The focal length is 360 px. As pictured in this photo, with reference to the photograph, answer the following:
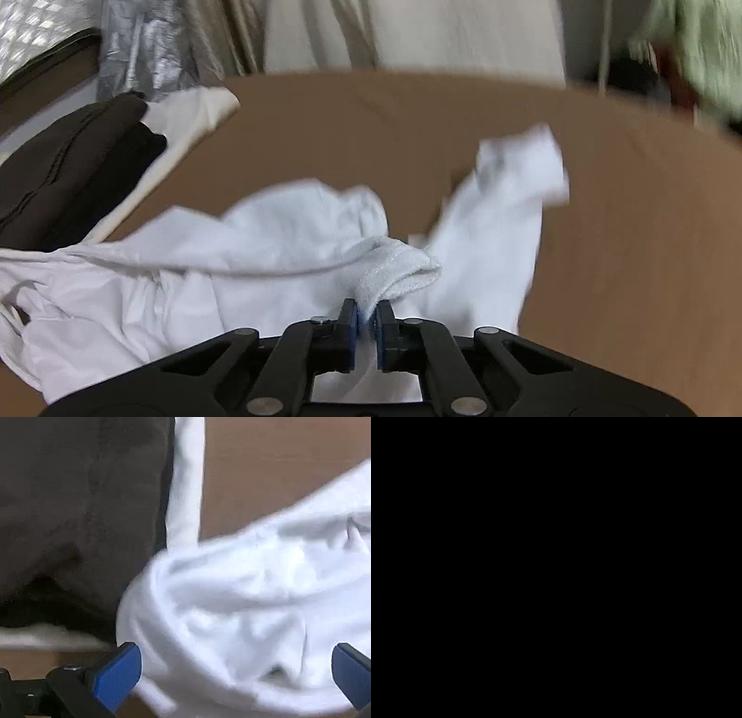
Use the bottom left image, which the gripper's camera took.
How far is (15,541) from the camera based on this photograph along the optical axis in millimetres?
265

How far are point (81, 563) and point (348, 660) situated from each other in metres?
0.199

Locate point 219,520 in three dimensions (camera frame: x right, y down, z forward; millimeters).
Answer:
(38, -54, 399)

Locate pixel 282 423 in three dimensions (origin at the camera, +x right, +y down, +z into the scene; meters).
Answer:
(0.146, -0.226, 0.505)

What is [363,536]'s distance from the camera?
30.4 centimetres

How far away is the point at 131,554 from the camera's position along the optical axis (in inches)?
10.87

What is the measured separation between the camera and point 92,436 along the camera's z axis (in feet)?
1.085

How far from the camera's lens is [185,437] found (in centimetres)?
47.8

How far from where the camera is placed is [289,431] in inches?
19.31

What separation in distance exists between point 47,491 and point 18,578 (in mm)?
91

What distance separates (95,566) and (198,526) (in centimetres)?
16.1

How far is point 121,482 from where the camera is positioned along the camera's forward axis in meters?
0.308

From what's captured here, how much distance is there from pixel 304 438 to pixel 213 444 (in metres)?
0.137

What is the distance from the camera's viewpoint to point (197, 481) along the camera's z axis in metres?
0.437

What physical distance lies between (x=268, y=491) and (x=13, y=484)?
293mm

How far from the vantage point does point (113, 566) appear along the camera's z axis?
0.266m

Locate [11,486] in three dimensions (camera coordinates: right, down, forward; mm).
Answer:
(-165, -76, 297)

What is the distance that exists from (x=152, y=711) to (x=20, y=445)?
0.939 ft
